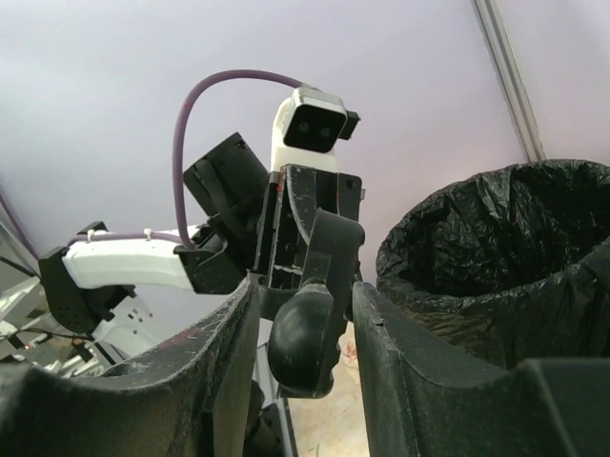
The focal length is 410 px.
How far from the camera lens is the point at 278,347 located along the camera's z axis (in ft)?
0.33

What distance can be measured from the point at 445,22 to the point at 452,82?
11.6cm

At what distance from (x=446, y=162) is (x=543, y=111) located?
0.711ft

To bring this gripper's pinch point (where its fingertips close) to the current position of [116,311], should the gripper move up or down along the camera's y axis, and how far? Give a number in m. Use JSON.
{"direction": "down", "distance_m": 0.091}

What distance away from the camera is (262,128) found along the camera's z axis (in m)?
0.81

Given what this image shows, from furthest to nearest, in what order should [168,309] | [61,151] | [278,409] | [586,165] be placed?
[168,309]
[61,151]
[278,409]
[586,165]

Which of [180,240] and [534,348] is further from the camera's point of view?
[180,240]

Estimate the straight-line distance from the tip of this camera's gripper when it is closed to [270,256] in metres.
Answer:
0.16

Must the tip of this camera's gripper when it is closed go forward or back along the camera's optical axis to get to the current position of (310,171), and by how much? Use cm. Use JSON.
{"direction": "forward", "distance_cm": 15.6}

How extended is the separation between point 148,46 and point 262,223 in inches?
23.16

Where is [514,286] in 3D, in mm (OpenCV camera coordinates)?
(247, 68, 474)

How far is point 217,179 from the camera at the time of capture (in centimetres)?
37.5

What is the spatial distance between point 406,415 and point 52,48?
862 millimetres

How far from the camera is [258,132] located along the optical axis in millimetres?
817

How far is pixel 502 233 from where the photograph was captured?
18.50 inches

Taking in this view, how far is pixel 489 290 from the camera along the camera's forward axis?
0.48m

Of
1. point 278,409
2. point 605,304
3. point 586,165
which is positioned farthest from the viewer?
point 278,409

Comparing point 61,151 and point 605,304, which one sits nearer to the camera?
point 605,304

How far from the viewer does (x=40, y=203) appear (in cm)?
78.7

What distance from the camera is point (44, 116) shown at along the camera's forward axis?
0.75 m

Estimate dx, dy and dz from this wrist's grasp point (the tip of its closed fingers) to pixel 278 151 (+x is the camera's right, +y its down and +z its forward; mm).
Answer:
(-21, -81, 173)

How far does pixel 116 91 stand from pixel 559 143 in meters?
0.88

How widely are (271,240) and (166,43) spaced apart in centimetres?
59.4

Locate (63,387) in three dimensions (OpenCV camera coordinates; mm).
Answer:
(-22, 14, 38)

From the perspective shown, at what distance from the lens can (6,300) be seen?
772mm

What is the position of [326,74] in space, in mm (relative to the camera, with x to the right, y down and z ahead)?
(43, -301, 804)

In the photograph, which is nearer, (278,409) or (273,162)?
(273,162)
